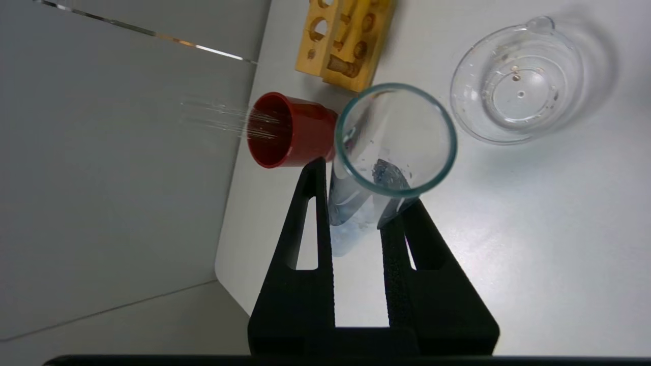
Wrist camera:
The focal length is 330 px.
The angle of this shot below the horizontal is 49 degrees.
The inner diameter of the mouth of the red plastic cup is 7.4 cm.
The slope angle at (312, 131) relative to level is 84 degrees.
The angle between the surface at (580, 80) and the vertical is 90 degrees.
